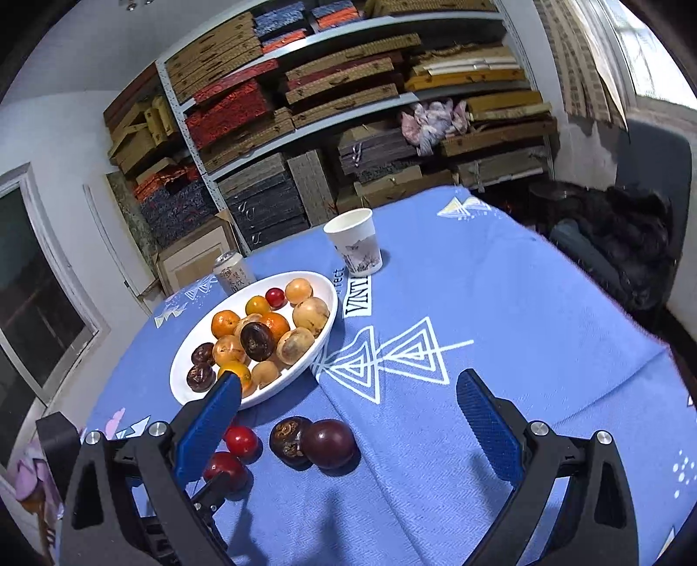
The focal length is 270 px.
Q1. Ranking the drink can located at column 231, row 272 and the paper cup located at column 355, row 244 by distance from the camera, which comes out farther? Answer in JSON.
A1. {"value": "drink can"}

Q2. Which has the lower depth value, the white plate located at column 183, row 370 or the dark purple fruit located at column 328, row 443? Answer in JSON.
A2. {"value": "dark purple fruit"}

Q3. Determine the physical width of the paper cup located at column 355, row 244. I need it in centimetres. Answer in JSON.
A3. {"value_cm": 6.0}

